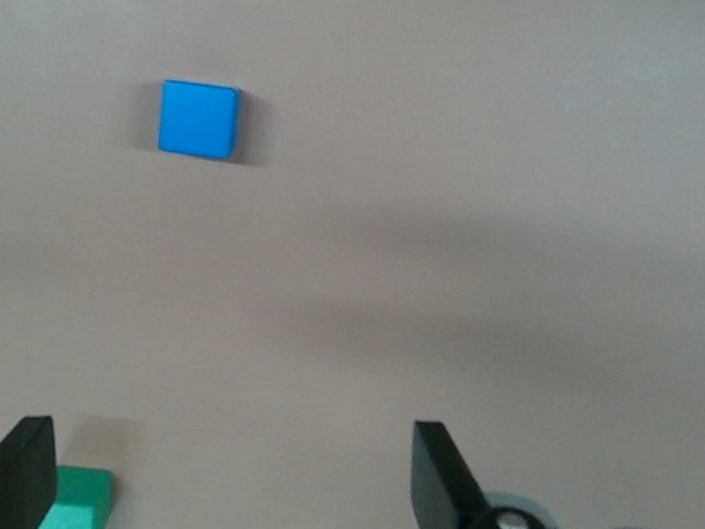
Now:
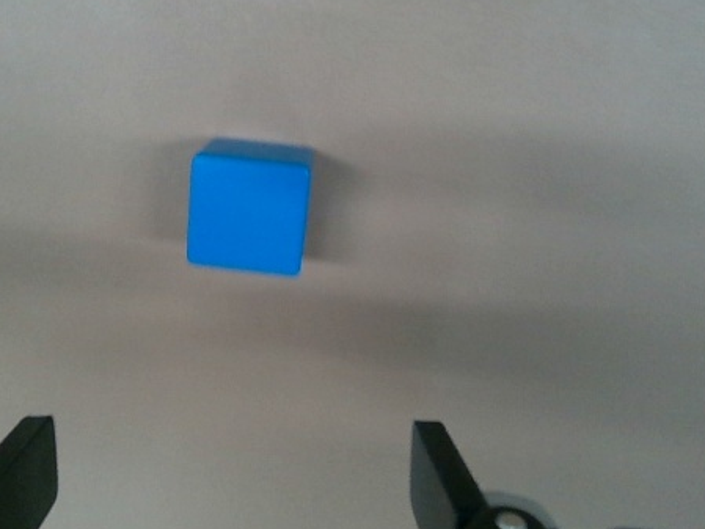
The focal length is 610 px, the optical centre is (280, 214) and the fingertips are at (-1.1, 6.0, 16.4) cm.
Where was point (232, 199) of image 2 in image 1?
[188, 107]
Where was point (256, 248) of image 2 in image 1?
[202, 139]
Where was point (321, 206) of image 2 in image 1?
[248, 127]
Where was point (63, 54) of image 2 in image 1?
[77, 22]
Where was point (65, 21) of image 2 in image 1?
[80, 2]
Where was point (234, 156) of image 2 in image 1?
[190, 83]
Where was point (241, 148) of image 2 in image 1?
[193, 83]
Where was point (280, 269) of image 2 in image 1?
[216, 154]
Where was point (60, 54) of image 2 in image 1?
[74, 22]
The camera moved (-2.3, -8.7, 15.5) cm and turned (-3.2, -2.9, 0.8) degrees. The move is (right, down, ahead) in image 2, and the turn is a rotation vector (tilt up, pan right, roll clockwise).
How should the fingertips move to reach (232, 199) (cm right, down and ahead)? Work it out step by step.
In image 1: (188, 107)
Lens distortion: small
Corrected for the turn = (188, 107) rotated by (3.2, 2.9, -0.8) degrees = (217, 73)
Disparity in y = 73 − 199 = -126 px
Pixels from centre = 73 − 214 = -141 px
Depth = (focal length × move down − pixels from centre × move ahead) ÷ disparity = (610 × (-8.7) − (-141) × 15.5) ÷ (-126) = (-5307 − (-2185.5)) ÷ (-126) = -3121.5 ÷ (-126) = 24.8 cm
Right of the camera = (x − centre x) × depth ÷ focal length = (232 − 280) × 24.8 ÷ 610 = -2.0 cm
Down from the camera = (y − centre y) × depth ÷ focal length = (199 − 214) × 24.8 ÷ 610 = -0.6 cm
Offset = (right, down, depth) − fingertips = (-2.0, -0.6, 24.8) − (-1.1, 6.0, 16.4) = (-0.9, -6.6, 8.4) cm
Between the fingers? no
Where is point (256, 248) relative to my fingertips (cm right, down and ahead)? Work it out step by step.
In image 1: (202, 139)
Lens distortion: small
Corrected for the turn = (202, 139) rotated by (3.2, 2.9, -0.8) degrees = (231, 106)
Disparity in y = 106 − 248 = -142 px
Pixels from centre = 106 − 214 = -108 px
Depth = (focal length × move down − pixels from centre × move ahead) ÷ disparity = (610 × (-8.7) − (-108) × 15.5) ÷ (-142) = (-5307 − (-1674)) ÷ (-142) = -3633 ÷ (-142) = 25.6 cm
Right of the camera = (x − centre x) × depth ÷ focal length = (256 − 280) × 25.6 ÷ 610 = -1.0 cm
Down from the camera = (y − centre y) × depth ÷ focal length = (248 − 214) × 25.6 ÷ 610 = 1.4 cm
Offset = (right, down, depth) − fingertips = (-1.0, 1.4, 25.6) − (-1.1, 6.0, 16.4) = (0.1, -4.6, 9.2) cm
Between the fingers? no
